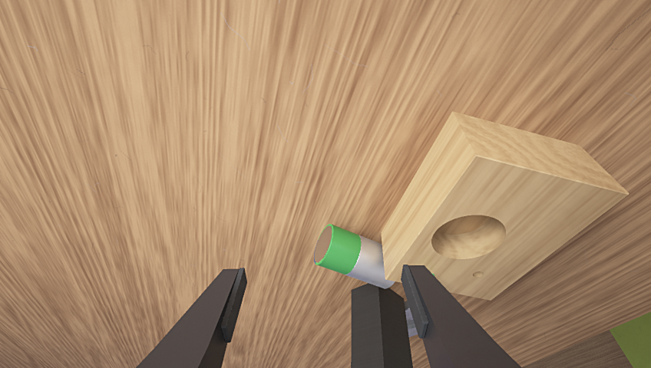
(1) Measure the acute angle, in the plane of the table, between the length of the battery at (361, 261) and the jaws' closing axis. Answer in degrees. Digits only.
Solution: 27
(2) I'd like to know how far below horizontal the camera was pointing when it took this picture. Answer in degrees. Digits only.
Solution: 49
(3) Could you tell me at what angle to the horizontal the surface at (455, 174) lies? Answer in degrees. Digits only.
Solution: 89
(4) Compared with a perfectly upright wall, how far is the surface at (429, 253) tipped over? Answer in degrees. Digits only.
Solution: 90
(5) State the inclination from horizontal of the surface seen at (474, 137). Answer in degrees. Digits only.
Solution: 90
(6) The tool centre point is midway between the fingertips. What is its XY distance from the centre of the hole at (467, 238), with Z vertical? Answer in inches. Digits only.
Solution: 3
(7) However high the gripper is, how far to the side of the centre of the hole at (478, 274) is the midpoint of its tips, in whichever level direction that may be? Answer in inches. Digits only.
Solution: 5
